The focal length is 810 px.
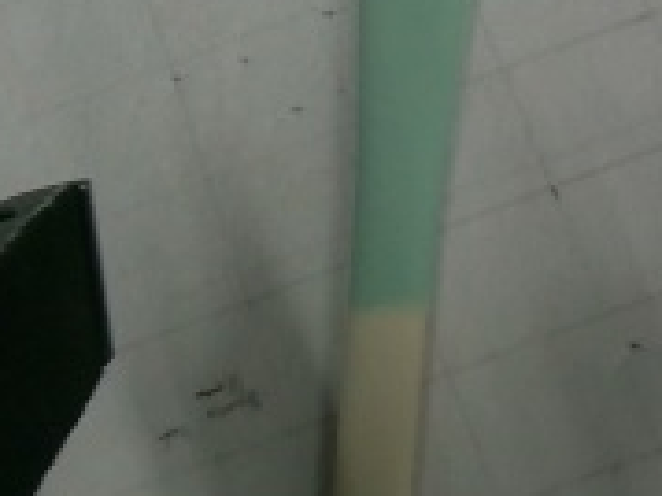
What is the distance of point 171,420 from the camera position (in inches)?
4.76

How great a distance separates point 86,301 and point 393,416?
47 millimetres

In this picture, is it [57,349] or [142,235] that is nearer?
[57,349]

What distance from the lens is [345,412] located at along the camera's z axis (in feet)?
0.384

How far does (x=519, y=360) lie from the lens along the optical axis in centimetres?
11.5

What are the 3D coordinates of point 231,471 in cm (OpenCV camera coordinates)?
(-1.4, 3.2, 11.9)

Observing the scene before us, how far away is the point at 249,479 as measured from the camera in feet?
0.389

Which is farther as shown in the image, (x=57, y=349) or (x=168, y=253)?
(x=168, y=253)

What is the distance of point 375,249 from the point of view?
0.388ft

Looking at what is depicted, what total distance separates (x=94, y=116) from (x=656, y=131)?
8.6 centimetres

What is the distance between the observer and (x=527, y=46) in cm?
11.8

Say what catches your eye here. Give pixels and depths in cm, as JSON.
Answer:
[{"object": "spatula", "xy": [404, 164], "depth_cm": 11.8}]

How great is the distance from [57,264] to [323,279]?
0.144ft

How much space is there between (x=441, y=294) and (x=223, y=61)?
49mm

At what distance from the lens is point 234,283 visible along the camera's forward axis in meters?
0.121

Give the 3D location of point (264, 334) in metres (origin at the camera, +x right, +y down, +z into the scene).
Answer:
(-0.009, 0.013, 0.120)

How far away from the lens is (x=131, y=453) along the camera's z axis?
0.398ft
